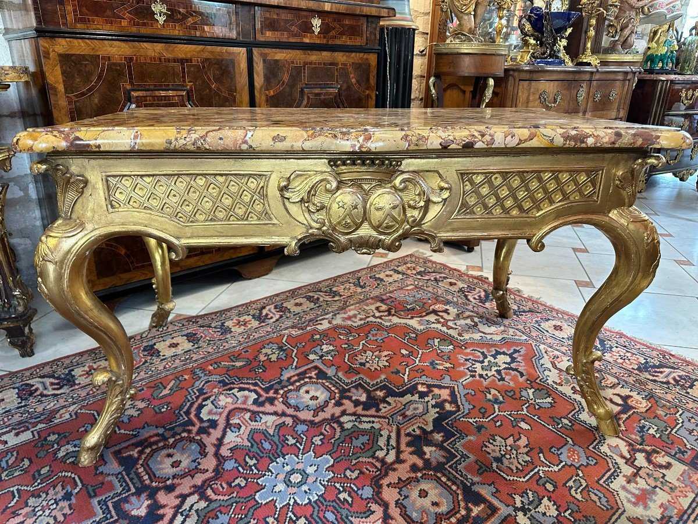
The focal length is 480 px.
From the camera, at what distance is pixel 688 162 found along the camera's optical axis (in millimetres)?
4043

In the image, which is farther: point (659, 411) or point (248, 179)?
point (659, 411)

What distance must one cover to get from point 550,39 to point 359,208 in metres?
3.10

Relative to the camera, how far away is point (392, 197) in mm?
979

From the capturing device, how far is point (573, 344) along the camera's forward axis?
4.12 ft

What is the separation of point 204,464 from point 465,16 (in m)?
2.50

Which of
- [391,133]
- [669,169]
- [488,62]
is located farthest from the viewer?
[669,169]

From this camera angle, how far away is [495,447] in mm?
1216

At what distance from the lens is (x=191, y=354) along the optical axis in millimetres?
1638

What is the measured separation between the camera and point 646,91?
3682 millimetres

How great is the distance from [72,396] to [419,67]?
115 inches

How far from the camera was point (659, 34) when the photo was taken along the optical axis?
3.81 meters

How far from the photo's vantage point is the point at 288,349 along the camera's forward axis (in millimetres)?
1661

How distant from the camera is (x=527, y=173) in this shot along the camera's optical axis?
100 cm

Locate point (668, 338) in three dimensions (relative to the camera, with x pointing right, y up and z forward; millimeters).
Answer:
(1201, -287, 1790)

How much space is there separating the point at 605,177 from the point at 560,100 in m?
2.29

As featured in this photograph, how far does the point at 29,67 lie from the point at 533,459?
76.0 inches

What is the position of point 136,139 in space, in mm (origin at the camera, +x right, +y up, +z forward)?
(-389, 224, 871)

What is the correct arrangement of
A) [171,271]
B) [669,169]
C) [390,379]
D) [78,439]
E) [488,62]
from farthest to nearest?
[669,169], [488,62], [171,271], [390,379], [78,439]

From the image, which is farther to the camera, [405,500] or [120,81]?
[120,81]

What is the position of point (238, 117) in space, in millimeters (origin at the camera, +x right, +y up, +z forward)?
(-254, 332, 1098)

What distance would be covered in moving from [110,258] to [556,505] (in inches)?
65.0
